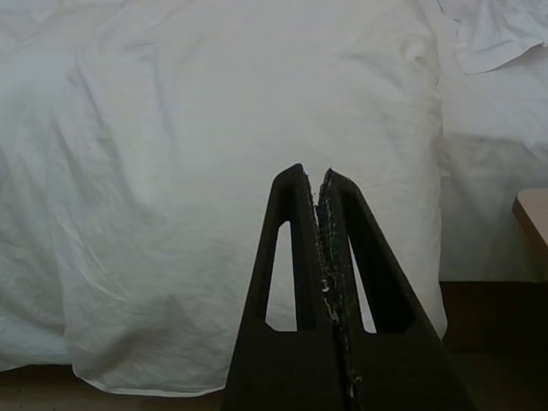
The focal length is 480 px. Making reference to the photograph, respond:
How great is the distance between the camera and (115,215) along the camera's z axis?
471mm

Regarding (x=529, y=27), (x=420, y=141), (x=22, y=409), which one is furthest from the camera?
(x=22, y=409)

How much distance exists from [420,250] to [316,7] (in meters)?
0.278

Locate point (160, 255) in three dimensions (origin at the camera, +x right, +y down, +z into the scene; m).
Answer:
(-0.106, 0.046, 0.453)

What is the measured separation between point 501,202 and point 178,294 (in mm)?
372

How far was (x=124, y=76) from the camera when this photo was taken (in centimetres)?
49.9

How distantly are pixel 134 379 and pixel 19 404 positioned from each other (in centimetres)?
42.1

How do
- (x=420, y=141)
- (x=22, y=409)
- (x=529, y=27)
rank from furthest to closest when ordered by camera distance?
(x=22, y=409)
(x=529, y=27)
(x=420, y=141)

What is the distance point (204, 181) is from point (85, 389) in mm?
588

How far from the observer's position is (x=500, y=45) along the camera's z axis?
0.565 metres

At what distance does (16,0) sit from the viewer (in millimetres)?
704

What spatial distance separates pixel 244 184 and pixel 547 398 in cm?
70.9

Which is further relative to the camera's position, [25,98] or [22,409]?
[22,409]

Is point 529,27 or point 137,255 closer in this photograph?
point 137,255

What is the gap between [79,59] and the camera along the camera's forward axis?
1.718 ft

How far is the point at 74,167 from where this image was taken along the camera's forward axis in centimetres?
49.5

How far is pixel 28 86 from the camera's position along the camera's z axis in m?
0.525

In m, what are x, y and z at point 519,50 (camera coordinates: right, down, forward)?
(0.283, -0.178, 0.551)

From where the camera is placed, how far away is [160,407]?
817mm

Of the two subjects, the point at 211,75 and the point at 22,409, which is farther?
the point at 22,409

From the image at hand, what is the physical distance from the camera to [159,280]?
0.457 m

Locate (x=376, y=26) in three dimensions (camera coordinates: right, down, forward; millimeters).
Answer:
(104, -182, 491)

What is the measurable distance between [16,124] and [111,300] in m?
0.216
